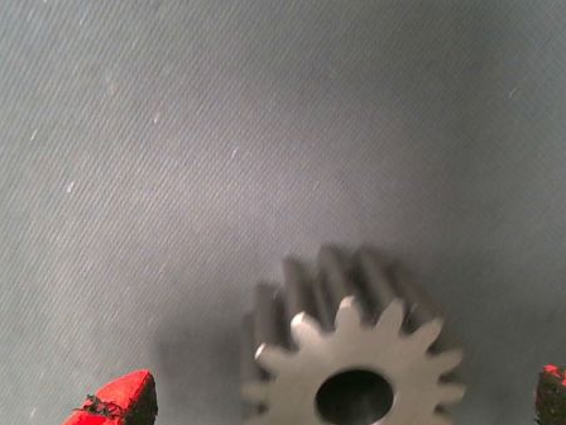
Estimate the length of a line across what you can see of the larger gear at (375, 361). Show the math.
Physical span: about 3.8 cm
Edges: (243, 361), (459, 361)
Span in the image = 459 - 243 = 216 px
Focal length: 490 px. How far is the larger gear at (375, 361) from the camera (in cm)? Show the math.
Depth = focal length * physical span / span in the image = 490 * 3.8 / 216 = 8.6 cm
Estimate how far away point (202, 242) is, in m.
0.099
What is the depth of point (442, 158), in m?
0.096
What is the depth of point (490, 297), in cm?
10.9
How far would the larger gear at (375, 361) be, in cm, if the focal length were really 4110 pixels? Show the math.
Depth = focal length * physical span / span in the image = 4110 * 3.8 / 216 = 72.3 cm
